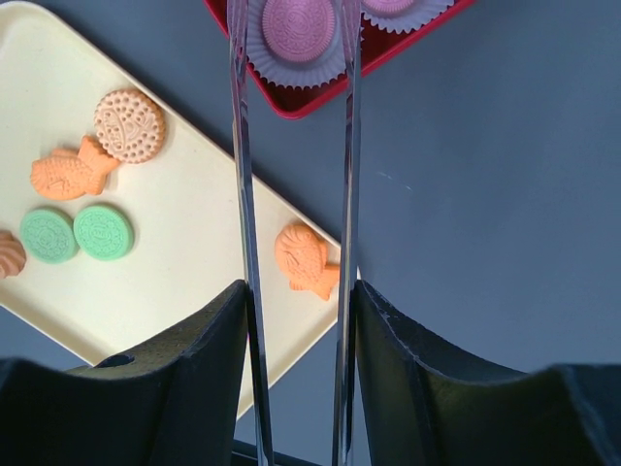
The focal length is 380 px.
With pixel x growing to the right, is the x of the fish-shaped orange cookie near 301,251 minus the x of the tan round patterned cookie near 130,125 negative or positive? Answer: Positive
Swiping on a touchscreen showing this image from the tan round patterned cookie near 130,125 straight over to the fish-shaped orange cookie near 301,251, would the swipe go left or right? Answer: Right
